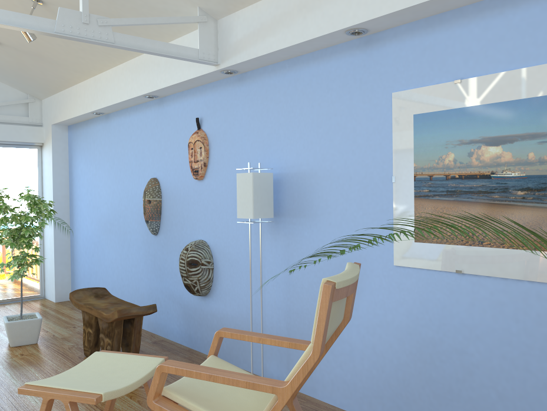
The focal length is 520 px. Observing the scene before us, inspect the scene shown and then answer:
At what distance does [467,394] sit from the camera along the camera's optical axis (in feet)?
8.35

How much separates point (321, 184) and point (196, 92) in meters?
1.63

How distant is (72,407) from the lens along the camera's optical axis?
7.78ft

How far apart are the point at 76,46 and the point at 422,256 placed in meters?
3.75

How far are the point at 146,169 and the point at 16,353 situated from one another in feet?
6.38

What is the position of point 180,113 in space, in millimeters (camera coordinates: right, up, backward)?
(-805, 795, -4521)

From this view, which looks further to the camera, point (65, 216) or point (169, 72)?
point (65, 216)

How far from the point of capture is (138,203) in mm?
5160

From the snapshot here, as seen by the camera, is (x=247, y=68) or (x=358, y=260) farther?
(x=247, y=68)

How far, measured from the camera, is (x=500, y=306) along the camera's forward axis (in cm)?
240

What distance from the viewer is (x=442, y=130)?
8.53 feet

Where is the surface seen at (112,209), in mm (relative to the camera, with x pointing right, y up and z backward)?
(-1738, -44, -5640)

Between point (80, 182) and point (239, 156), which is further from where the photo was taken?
point (80, 182)

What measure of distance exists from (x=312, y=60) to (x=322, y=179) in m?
0.76

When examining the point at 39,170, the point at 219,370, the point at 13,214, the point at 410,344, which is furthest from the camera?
the point at 39,170

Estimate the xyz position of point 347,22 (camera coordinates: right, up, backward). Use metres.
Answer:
(0.40, 0.98, -2.80)

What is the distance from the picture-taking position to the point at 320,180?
3.26 meters

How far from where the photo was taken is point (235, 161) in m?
3.93

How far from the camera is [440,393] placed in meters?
2.66

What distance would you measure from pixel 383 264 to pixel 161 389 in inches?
53.5

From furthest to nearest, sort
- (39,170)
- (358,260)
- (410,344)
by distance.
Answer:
(39,170) → (358,260) → (410,344)

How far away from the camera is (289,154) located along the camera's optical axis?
11.4 ft

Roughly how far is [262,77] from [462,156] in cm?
166
